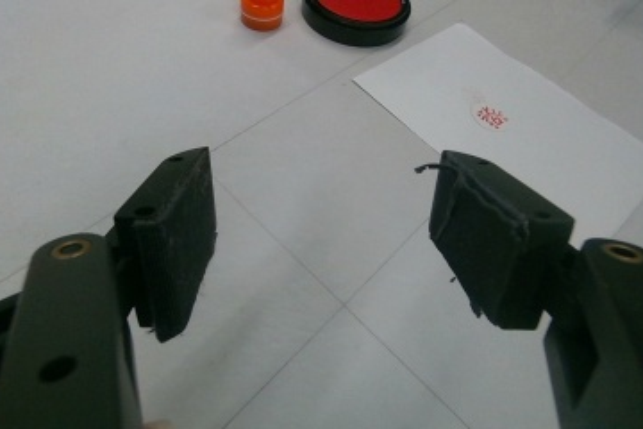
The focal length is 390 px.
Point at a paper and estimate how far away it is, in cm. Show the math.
Location: (509, 142)
Endpoints: (402, 54), (633, 210)
Span in the image = √((633 - 402)² + (210 - 54)²) = 279 px
Actual span ≈ 14.7 cm
Distance from the camera = focal length × actual span / span in the image = 390 × 14.7 / 279 = 20.5 cm
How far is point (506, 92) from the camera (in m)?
0.228
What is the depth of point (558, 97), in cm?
23.1
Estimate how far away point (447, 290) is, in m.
0.158
